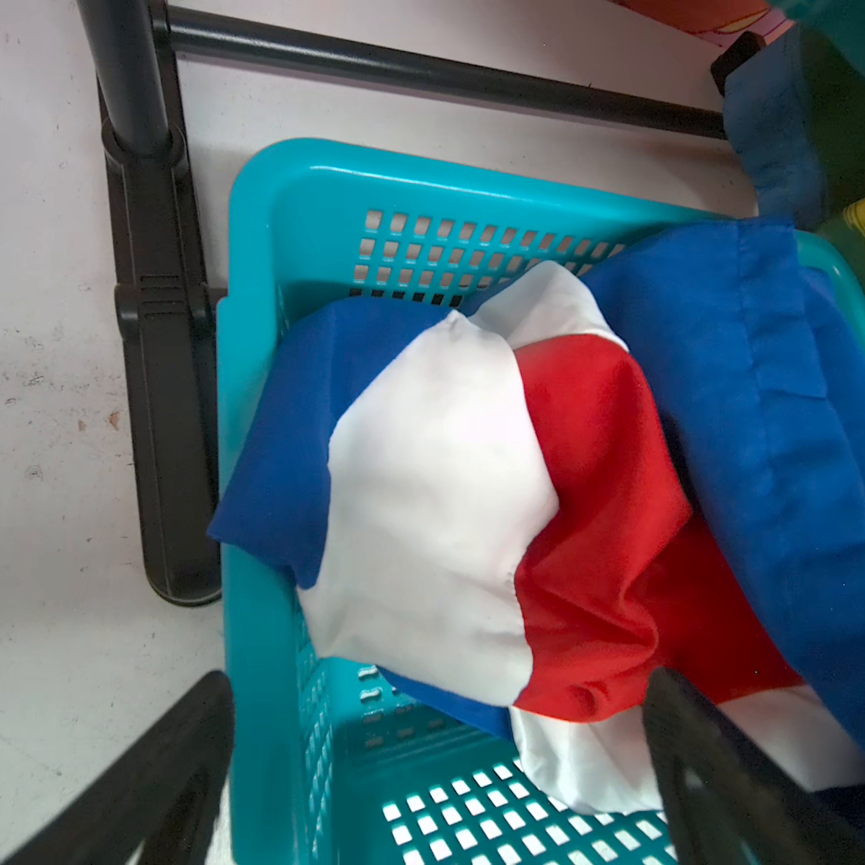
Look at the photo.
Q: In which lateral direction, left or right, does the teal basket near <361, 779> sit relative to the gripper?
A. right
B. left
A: B
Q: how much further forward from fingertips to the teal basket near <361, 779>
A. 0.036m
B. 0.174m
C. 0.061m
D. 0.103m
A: C
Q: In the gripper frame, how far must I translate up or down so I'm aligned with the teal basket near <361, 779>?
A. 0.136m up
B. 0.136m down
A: B
